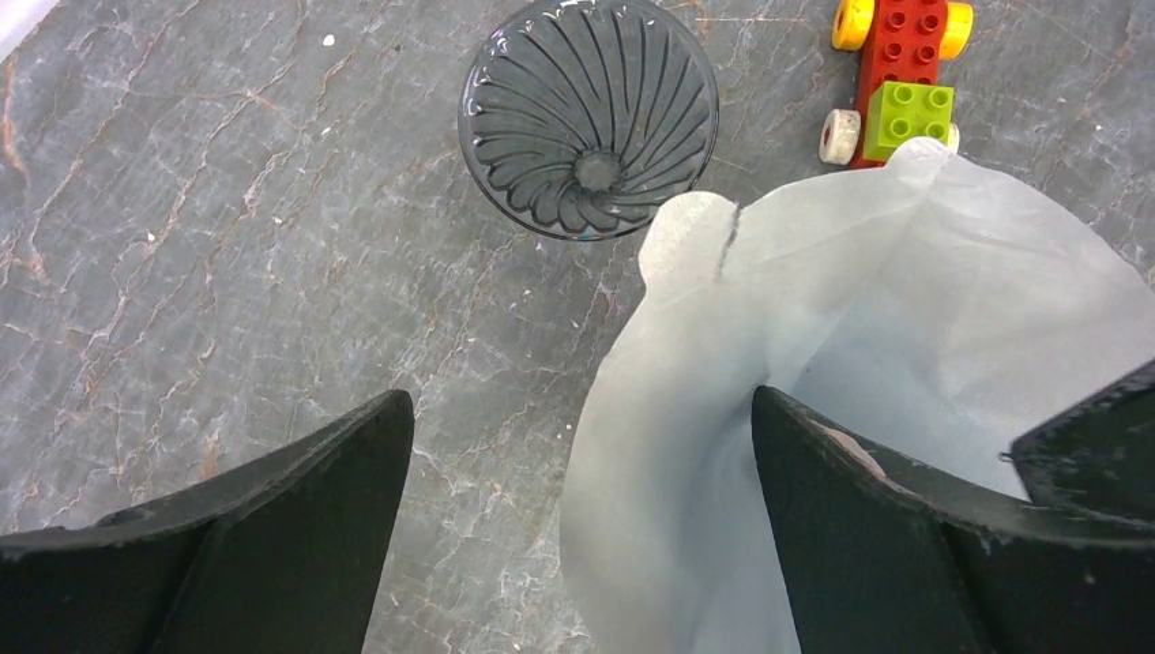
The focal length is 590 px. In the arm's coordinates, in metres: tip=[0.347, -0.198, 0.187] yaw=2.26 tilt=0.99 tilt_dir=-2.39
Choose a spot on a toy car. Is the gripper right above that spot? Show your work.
Toy car: pixel (907, 34)
Going straight down, the gripper lands at: (615, 396)
Gap right in the image ~ 0.152 m
Gap up in the image ~ 0.179 m
Image right, in the arm's axes = (cos(yaw), sin(yaw)) = (cos(2.26), sin(2.26)) = (-0.636, 0.772)
Image up, in the arm's axes = (-sin(yaw), cos(yaw)) = (-0.772, -0.636)
Move = gap right * image right + gap up * image up = 0.152 * (-0.636, 0.772) + 0.179 * (-0.772, -0.636) = (-0.235, 0.004) m
New position = tip + move = (0.347, -0.198) + (-0.235, 0.004) = (0.112, -0.194) m
Distance to move = sqrt((-0.235)**2 + 0.004**2) = 0.235 m
Lined up (within 0.02 m)? 0.235 >= 0.02, so no
